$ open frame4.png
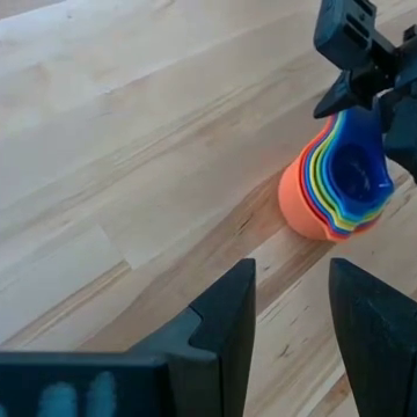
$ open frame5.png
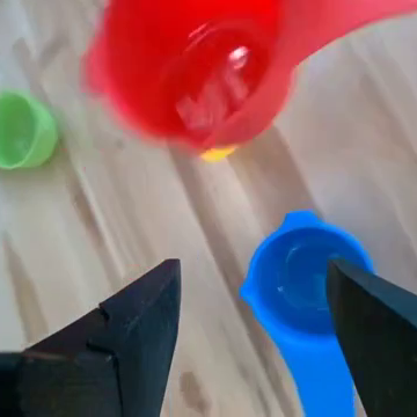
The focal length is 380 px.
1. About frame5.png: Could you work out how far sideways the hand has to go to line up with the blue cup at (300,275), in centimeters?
4.4 cm right
